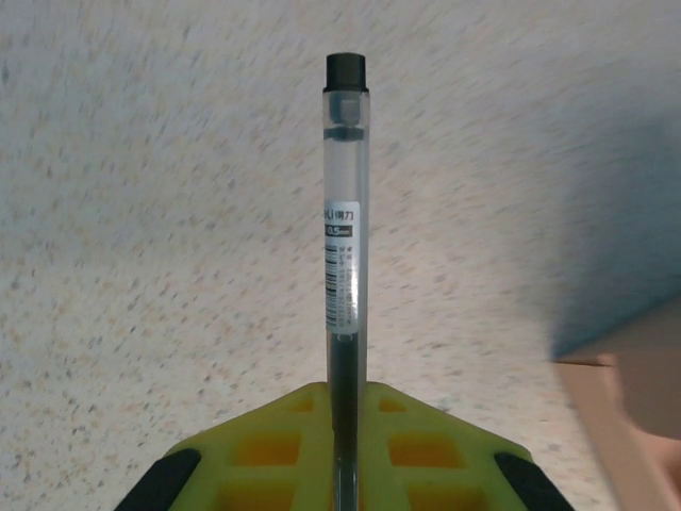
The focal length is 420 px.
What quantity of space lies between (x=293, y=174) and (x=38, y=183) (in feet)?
0.424

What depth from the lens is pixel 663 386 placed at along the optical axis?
171mm

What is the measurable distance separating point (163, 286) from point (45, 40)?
148mm

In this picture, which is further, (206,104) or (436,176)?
(436,176)

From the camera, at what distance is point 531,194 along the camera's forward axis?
26.8cm

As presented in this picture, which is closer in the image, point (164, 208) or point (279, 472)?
point (279, 472)

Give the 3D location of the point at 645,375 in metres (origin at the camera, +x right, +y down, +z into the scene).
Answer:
(0.136, 0.054, 0.182)

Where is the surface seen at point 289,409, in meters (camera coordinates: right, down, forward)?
(-0.009, 0.029, 0.078)

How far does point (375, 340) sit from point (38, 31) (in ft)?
0.809

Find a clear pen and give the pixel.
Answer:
[346,213]

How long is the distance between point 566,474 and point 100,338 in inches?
10.46

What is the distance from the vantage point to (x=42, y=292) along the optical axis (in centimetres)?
19.9

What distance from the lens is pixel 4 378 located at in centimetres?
18.9

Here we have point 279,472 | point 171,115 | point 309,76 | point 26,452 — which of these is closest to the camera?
point 279,472

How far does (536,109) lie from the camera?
28.2 cm

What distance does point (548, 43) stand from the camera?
295 mm

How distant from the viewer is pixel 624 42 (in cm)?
31.1

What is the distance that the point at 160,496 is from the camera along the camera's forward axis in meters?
0.053
